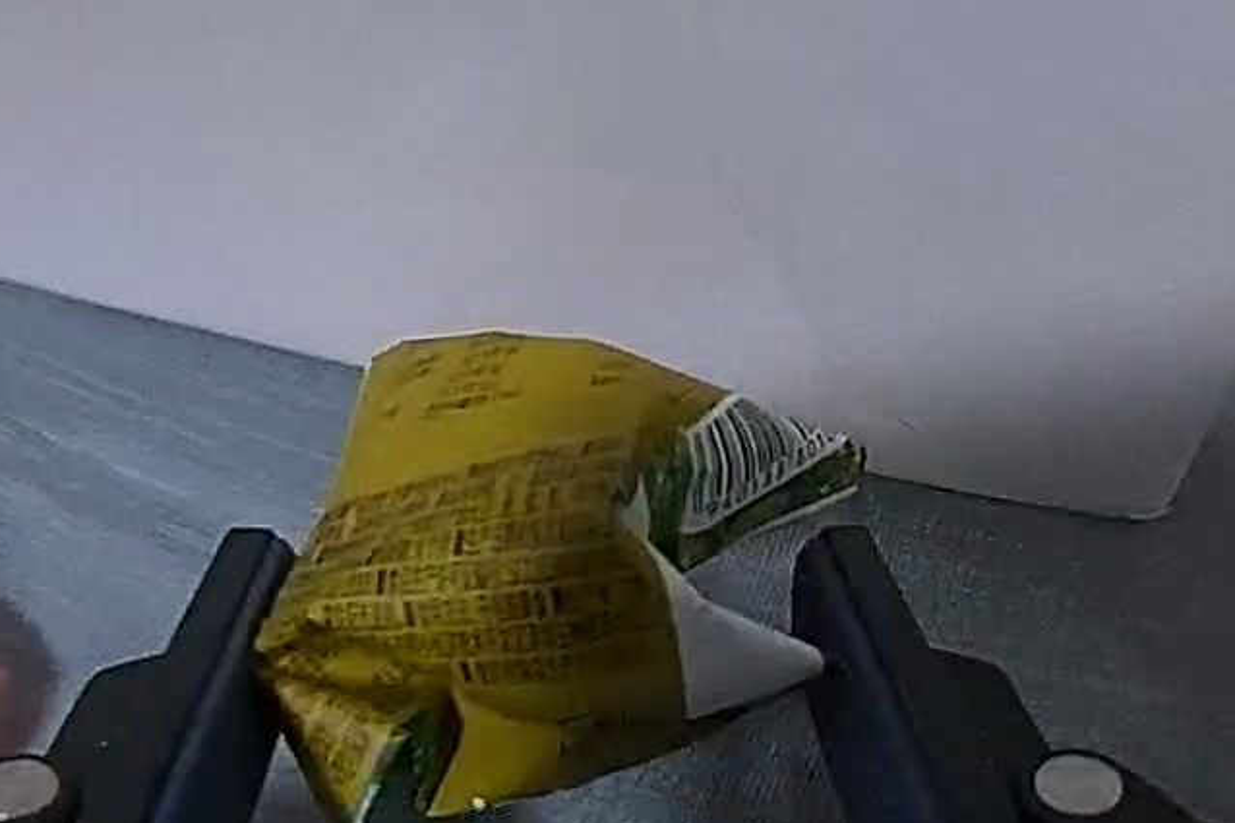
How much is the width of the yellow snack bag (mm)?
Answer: approx. 43 mm
